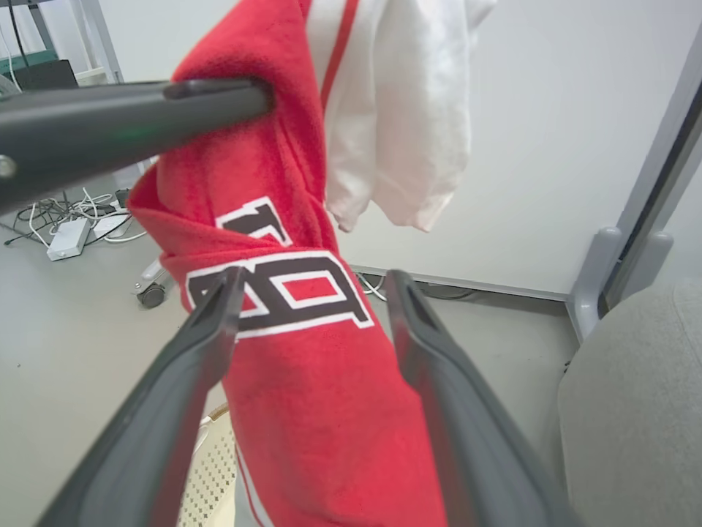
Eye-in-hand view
[request] In this picture, how far from the camera is pixel x=80, y=328 (inches)? Reply in plain English.
[reply] I'd say 31.2 inches.
[request] how far away is the number near x=278, y=288 from the camera in this shot
(in inches) Reply in plain English.
[reply] The camera is 3.9 inches from the number near x=278, y=288.
[request] From where this photo was taken, how far away is pixel x=647, y=154 (inches)? Reply in plain English.
[reply] I'd say 22.6 inches.
[request] From the camera, how far is pixel x=488, y=240 (inches)? Reply in plain English.
[reply] Depth: 28.5 inches.
[request] If I'm looking through this camera, how far away is pixel x=372, y=94 (inches)? Reply in plain English.
[reply] I'd say 4.6 inches.
[request] Is pixel x=25, y=252 more distant from the camera than 20 inches? (Y/N)
[reply] Y
